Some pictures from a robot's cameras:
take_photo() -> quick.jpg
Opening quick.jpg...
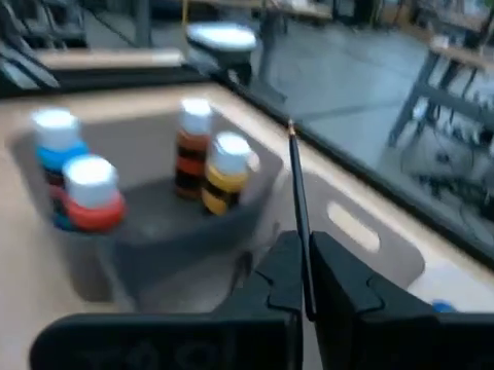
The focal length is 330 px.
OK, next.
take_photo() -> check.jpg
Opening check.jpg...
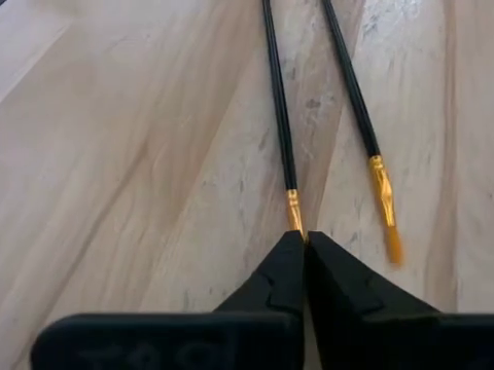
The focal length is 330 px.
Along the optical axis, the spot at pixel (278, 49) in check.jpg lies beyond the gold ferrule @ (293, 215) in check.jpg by three centimetres.
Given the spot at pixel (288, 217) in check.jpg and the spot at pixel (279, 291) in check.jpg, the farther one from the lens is the spot at pixel (288, 217) in check.jpg.
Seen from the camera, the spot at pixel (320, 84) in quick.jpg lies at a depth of three hundred eight centimetres.
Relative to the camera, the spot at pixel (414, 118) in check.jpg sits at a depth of twelve centimetres.
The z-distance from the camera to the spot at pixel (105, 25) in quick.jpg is two hundred seventy-four centimetres.
